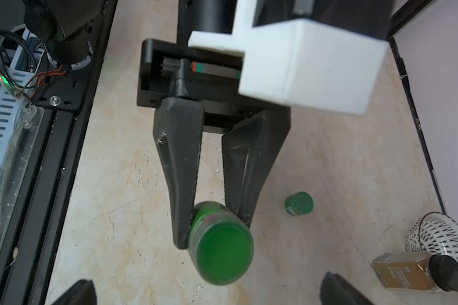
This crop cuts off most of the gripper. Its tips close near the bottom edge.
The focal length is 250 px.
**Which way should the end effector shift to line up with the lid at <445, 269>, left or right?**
right

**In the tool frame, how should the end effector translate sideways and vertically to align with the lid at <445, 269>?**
right: 12.8 in and down: 7.9 in

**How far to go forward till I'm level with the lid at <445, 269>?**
6.9 in

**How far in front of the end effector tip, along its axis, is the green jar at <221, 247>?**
1.2 in

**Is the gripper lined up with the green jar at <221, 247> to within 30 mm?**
yep

